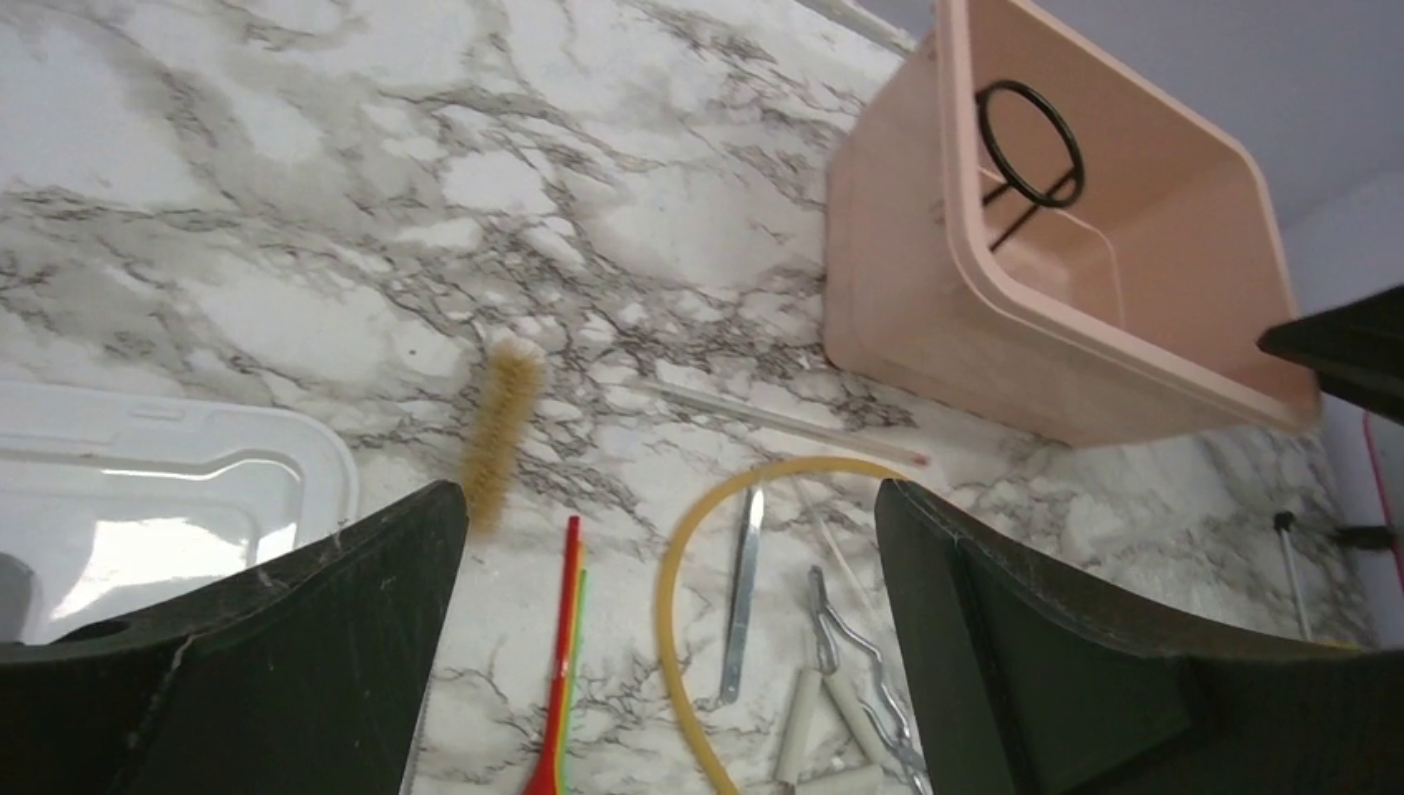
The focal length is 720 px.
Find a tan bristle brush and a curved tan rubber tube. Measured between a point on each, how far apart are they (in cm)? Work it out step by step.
Tan bristle brush: at (514, 360), depth ≈ 34.1 cm
Curved tan rubber tube: at (812, 464), depth ≈ 41.0 cm
Gap in the image plane ≈ 16.1 cm
Depth gap = 41.0 - 34.1 = 6.9 cm
Distance = √(gap in the image plane² + depth gap²) = √(16.1² + 6.9²) = 17.5 cm
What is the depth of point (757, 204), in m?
0.461
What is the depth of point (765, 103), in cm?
49.4
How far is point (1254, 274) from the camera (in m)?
0.462
